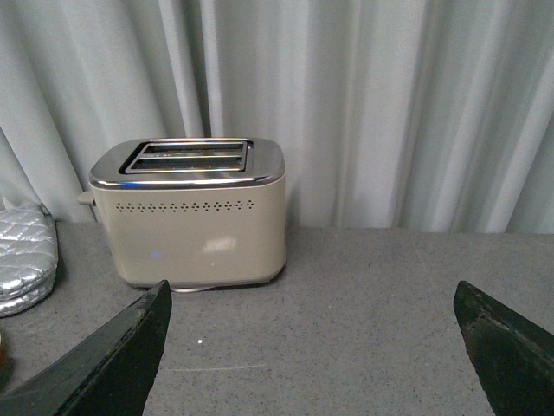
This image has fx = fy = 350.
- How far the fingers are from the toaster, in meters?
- 0.340m, roughly.
